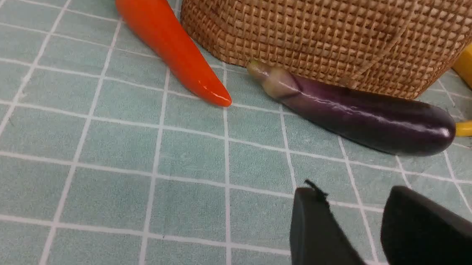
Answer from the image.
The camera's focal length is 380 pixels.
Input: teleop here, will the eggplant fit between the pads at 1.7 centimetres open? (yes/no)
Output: no
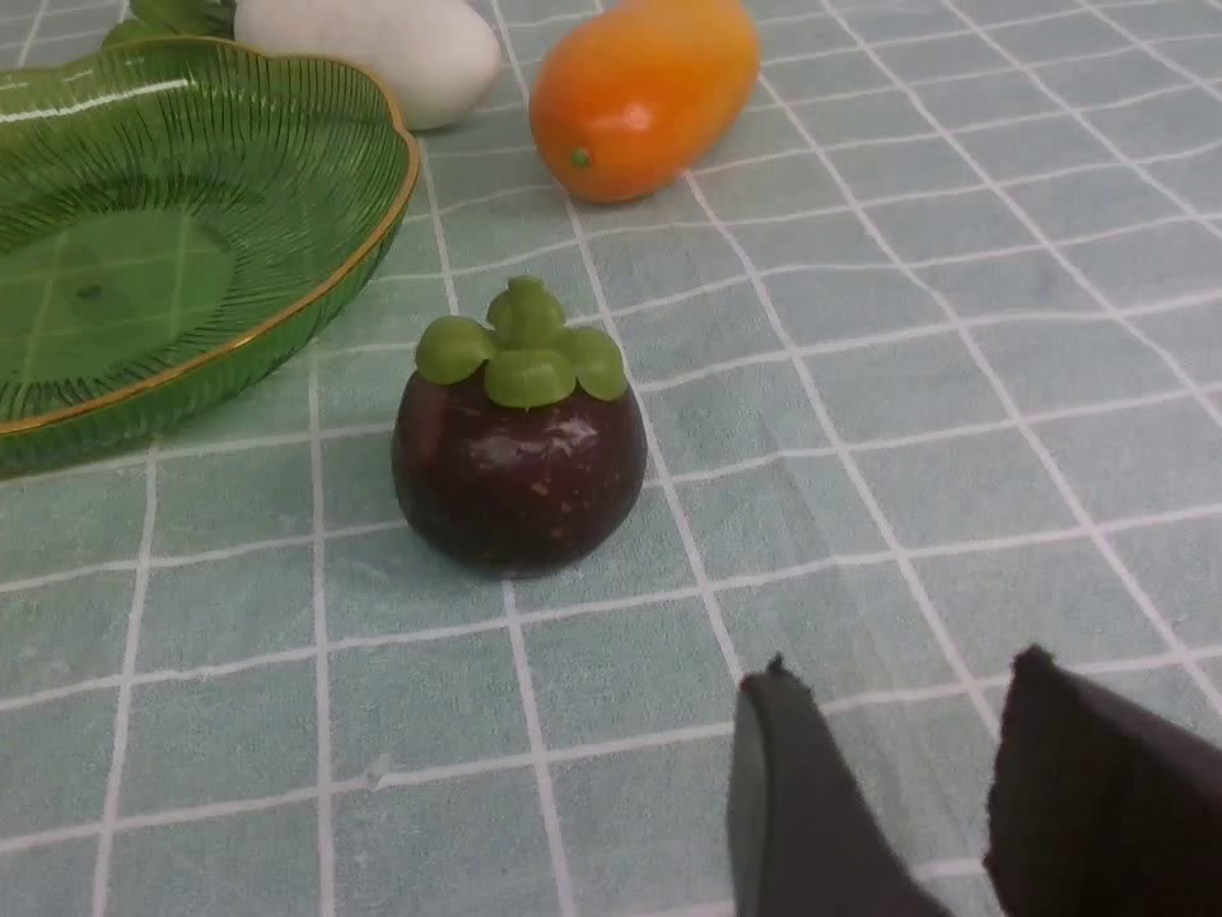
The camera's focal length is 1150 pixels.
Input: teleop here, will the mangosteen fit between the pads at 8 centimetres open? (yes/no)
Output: yes
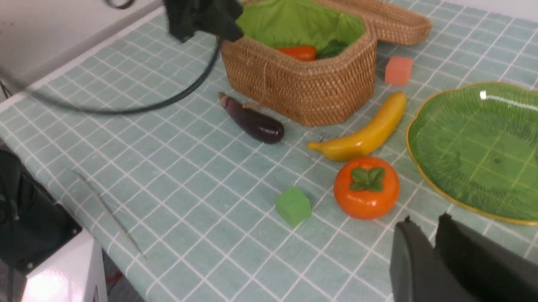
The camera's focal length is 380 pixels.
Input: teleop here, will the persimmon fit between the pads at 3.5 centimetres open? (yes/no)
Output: no
